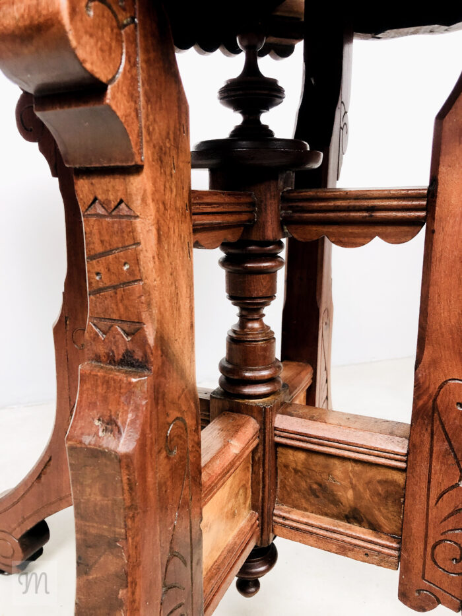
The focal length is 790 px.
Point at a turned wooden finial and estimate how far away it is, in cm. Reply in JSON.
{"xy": [251, 92], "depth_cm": 71.7}
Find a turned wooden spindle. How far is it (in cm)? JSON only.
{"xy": [255, 271], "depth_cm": 69.9}
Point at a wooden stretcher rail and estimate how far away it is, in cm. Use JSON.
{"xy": [226, 502], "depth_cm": 64.5}
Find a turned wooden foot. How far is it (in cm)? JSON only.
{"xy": [255, 569], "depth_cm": 76.1}
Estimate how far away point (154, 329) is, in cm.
50.5
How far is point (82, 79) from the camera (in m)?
0.458
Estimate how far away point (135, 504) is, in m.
0.502
